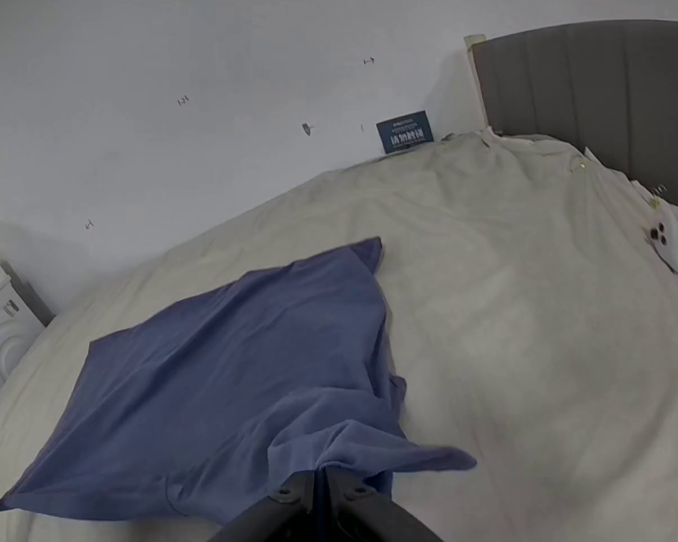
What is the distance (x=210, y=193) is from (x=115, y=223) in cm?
45.7

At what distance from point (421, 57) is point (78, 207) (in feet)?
4.692

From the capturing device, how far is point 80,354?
2.036 ft

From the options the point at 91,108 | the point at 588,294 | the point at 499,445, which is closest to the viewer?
the point at 499,445

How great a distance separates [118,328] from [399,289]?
650 millimetres

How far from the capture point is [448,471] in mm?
197

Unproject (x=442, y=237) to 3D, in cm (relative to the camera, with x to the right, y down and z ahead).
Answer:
(14.7, -5.1, 44.7)

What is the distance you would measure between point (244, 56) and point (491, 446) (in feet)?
3.845

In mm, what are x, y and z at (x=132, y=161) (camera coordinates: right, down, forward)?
(-760, -447, 1019)

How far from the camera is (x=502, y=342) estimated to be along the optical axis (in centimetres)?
27.6

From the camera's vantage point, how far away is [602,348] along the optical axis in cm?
22.4

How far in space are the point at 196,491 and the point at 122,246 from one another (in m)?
1.282

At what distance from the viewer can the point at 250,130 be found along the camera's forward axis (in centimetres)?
102.1

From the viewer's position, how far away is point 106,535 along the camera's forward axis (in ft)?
0.675

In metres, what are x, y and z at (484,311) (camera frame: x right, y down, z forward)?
(0.153, 0.038, 0.313)

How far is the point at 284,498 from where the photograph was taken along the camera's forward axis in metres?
0.072

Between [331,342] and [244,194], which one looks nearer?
[331,342]

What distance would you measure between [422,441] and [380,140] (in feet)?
3.376

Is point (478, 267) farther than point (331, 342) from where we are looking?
Yes

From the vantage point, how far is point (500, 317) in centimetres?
29.9

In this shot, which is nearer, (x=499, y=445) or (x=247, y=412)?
(x=499, y=445)

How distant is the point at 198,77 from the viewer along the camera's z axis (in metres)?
0.910

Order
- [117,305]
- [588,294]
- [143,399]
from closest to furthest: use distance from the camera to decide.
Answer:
[588,294]
[143,399]
[117,305]
